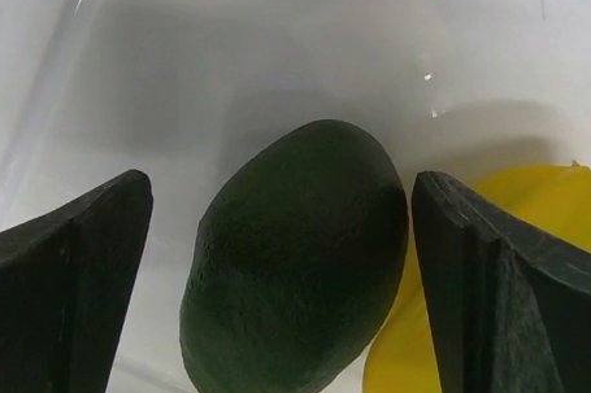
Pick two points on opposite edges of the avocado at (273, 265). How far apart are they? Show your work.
Actual size ≈ 5.3 cm
Endpoints: (195, 248), (395, 292)
Size in the image = sqrt((395 - 195)^2 + (292 - 248)^2) = 205 px
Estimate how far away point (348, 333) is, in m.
0.139
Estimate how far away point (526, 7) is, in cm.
16.0
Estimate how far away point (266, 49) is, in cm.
16.6
